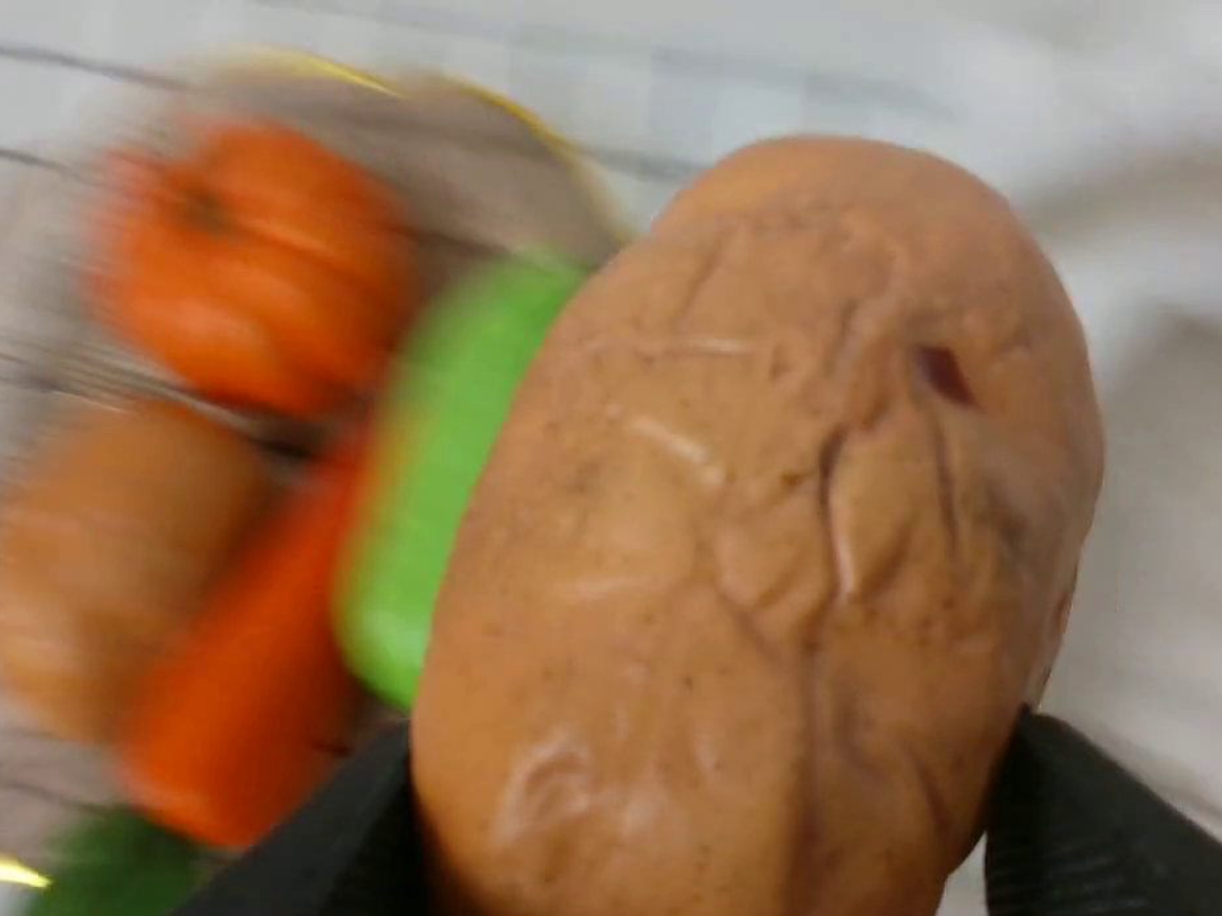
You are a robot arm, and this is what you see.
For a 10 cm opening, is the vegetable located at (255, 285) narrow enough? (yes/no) Yes
